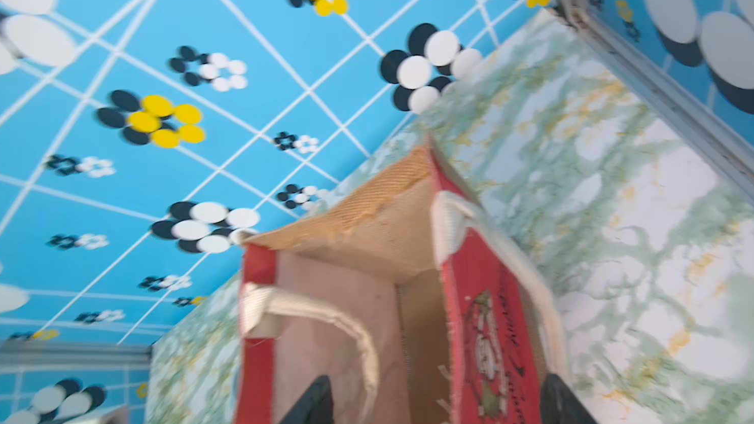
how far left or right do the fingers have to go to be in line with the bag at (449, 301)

Right: 0.013 meters.

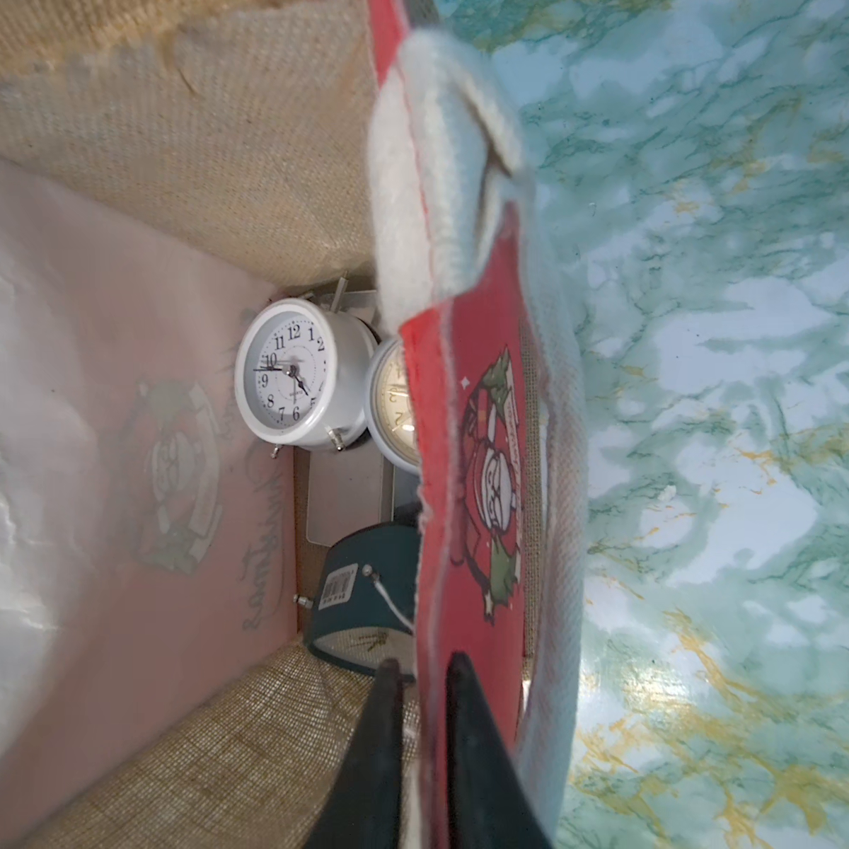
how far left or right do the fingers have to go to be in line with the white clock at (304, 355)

Left: 0.062 meters.

